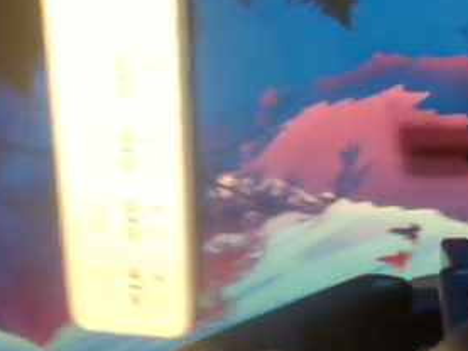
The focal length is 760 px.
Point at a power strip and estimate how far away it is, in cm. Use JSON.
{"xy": [115, 4], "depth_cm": 40.5}
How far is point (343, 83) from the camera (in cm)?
43.2
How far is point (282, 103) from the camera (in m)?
0.439
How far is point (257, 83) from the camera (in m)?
0.438
